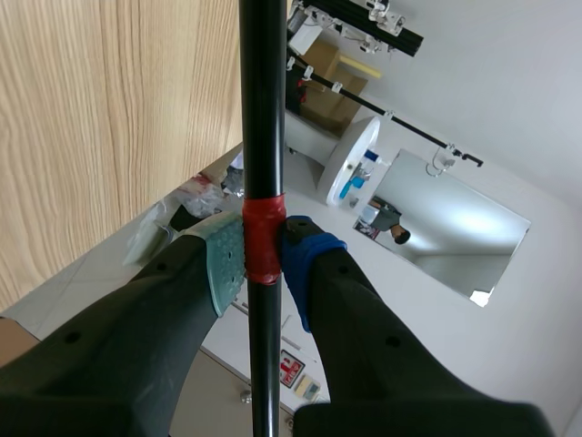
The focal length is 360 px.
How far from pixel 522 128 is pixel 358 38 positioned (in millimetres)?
948

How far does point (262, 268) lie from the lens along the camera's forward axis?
0.120 m

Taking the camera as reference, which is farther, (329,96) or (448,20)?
(329,96)

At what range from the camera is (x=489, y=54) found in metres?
1.472

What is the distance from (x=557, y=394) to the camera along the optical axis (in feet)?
6.694

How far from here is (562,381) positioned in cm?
204.3

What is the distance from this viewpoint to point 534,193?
2170 mm

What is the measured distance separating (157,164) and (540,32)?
1.506 m

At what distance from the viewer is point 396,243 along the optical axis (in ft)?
7.459

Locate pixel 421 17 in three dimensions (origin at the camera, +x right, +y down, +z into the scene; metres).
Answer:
(0.530, -0.843, 1.492)

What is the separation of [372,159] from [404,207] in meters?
0.366

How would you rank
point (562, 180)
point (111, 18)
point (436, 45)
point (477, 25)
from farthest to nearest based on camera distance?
point (562, 180), point (436, 45), point (477, 25), point (111, 18)

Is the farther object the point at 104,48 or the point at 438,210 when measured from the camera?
the point at 438,210

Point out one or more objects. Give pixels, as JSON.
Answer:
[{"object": "red tape band", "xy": [262, 238]}]

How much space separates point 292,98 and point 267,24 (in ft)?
7.118

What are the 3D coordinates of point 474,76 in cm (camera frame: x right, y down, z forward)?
(83.0, -65.1, 164.4)

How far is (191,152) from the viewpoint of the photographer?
1.190ft

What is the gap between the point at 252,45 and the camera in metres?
0.096
